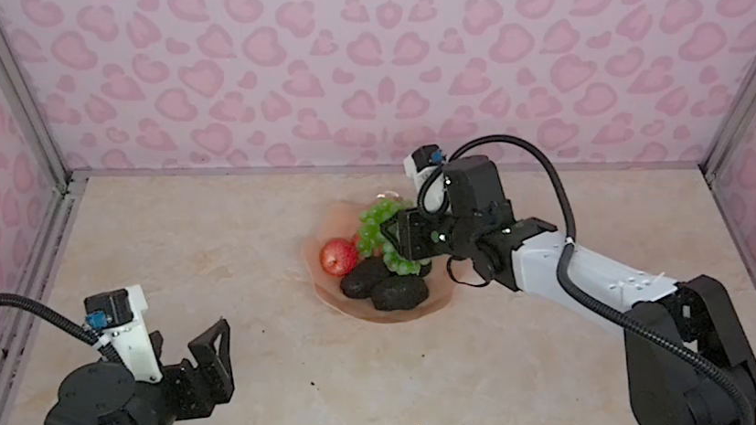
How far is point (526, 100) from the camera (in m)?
1.163
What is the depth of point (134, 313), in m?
0.621
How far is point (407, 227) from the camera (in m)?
0.881
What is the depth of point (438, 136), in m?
1.217
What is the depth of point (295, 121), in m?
1.186
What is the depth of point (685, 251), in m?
1.125
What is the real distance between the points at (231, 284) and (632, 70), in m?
0.734
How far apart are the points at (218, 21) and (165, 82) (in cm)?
15.6
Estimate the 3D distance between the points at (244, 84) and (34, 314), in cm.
66.0
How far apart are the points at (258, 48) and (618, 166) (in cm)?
68.7
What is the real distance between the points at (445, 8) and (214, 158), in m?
0.498
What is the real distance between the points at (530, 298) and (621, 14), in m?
0.453
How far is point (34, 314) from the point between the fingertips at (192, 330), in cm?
20.1
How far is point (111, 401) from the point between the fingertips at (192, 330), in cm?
21.4
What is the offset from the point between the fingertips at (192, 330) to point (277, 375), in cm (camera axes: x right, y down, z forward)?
6.3, 10.3, 25.7
